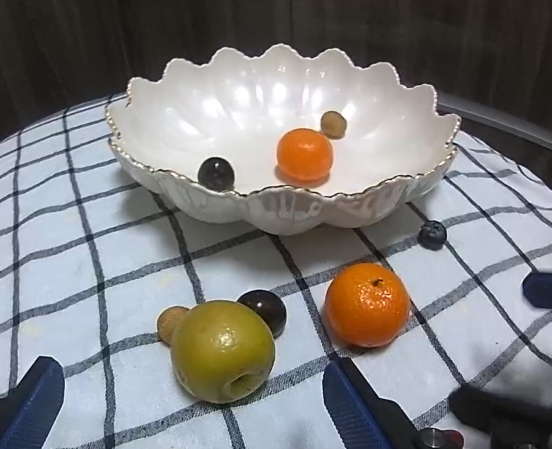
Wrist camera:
Depth comparison of the surface at (191, 277) and the surface at (228, 166): the farther is the surface at (228, 166).
Depth comparison of the surface at (213, 164) and the surface at (442, 369): the farther is the surface at (213, 164).
Depth comparison of the surface at (81, 111) and the surface at (100, 43): the farther is the surface at (100, 43).
The depth at the surface at (435, 77) is 62 cm.
The direct distance between the surface at (213, 164) and the surface at (191, 277) works out to 9 cm.
